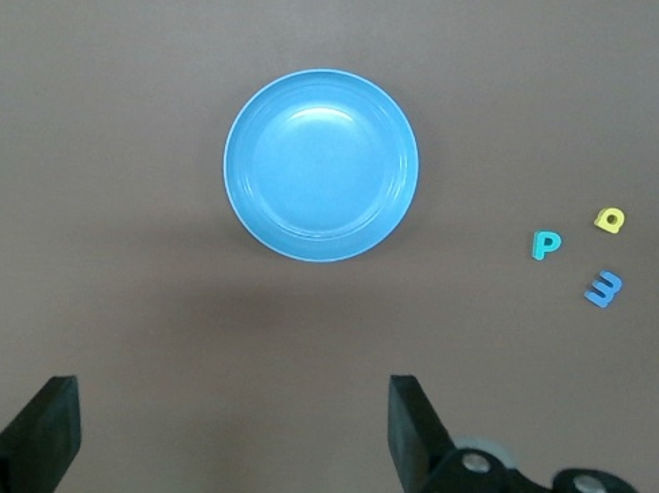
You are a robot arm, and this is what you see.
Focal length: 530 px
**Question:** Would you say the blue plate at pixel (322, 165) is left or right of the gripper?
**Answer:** right

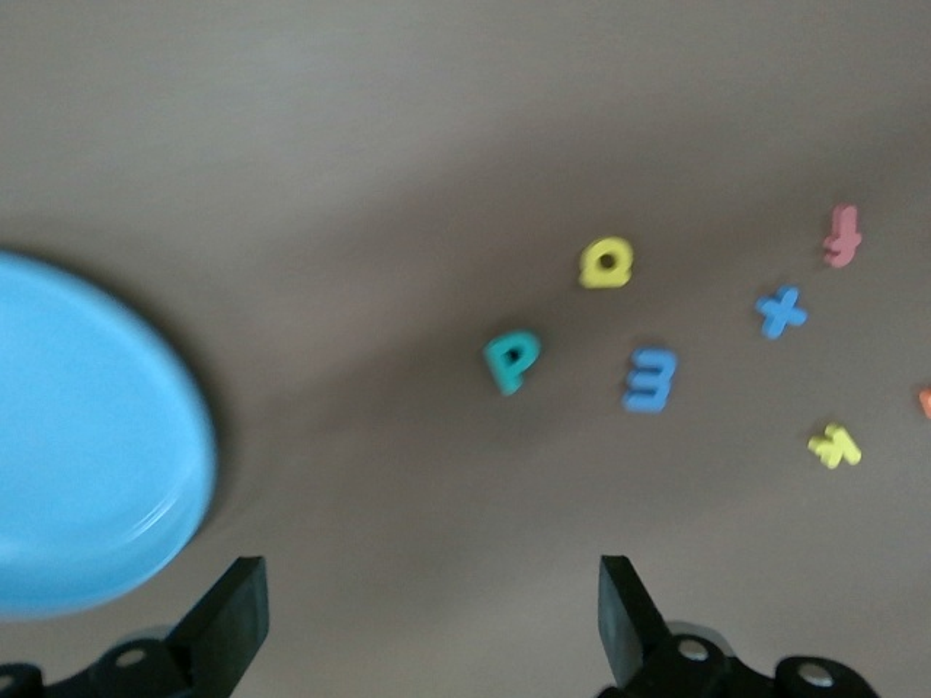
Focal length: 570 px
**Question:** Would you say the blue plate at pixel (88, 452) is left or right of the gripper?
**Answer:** left

